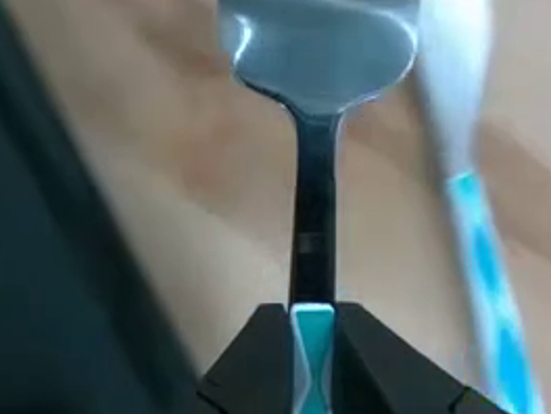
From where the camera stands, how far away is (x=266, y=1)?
10.2 centimetres

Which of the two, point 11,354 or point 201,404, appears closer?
point 201,404

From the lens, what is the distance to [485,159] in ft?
0.56

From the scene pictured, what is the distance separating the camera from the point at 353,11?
10.2cm

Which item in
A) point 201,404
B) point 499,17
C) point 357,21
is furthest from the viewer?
point 499,17

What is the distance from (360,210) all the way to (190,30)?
62mm

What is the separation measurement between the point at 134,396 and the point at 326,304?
10.4 centimetres

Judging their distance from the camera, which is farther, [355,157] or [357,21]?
[355,157]

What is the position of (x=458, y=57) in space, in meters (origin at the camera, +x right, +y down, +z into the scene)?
(0.044, -0.036, 0.166)

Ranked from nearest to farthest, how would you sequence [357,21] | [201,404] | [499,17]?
1. [201,404]
2. [357,21]
3. [499,17]

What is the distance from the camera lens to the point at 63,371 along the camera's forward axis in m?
0.19

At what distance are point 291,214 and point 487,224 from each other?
0.161 feet

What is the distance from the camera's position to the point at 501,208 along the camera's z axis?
172mm

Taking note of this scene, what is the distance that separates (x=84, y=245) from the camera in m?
0.18

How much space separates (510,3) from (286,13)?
3.30 inches

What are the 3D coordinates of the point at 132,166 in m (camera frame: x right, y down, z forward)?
(-0.038, -0.011, 0.178)

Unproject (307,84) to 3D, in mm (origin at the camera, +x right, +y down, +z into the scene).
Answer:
(5, -18, 104)

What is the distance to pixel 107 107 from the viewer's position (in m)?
0.17

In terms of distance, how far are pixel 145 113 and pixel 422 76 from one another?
70 millimetres

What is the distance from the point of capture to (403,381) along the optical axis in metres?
0.08

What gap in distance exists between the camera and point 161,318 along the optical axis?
18.4cm

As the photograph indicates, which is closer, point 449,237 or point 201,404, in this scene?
point 201,404

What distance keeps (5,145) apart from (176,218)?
0.161 feet
